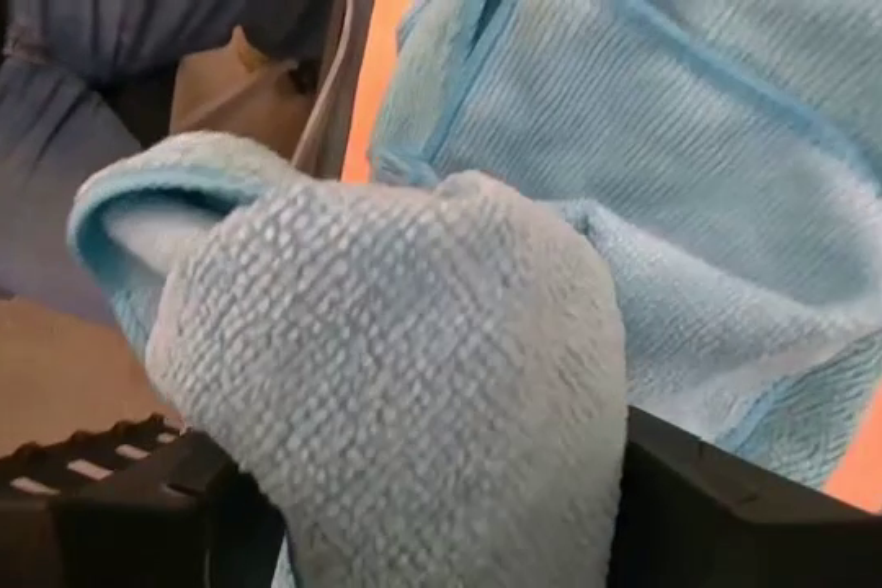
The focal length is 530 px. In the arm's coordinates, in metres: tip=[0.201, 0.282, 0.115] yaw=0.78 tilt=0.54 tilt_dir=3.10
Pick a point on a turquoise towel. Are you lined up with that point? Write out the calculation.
Turquoise towel: at (508, 489)
Where the gripper would land: (431, 387)
Error right in the image ~ 0.021 m
Error up in the image ~ -0.008 m
Image right, in the arm's axes = (cos(yaw), sin(yaw)) = (cos(0.78), sin(0.78)) = (0.711, 0.703)
Image up, in the arm's axes = (-sin(yaw), cos(yaw)) = (-0.703, 0.711)
Move = error right * image right + error up * image up = 0.021 * (0.711, 0.703) + (-0.008) * (-0.703, 0.711) = (0.021, 0.009) m
New position = tip + move = (0.201, 0.282) + (0.021, 0.009) = (0.222, 0.291) m
Length of the move = sqrt(0.021**2 + 0.009**2) = 0.023 m
Lined up (within 0.02 m)? 0.023 >= 0.02, so no
